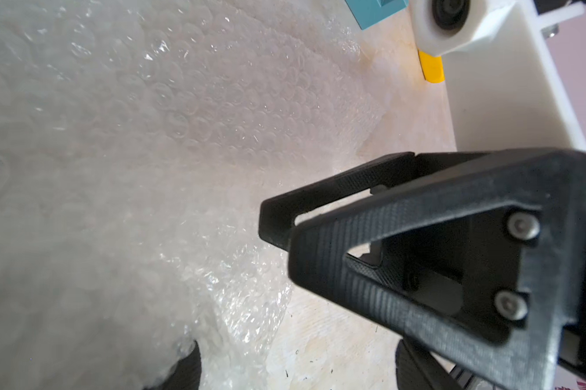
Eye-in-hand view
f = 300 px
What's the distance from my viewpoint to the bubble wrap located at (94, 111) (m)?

0.159 m.

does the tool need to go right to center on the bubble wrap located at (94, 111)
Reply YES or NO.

NO.

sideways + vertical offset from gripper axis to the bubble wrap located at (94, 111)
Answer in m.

0.107 m left, 0.053 m up.

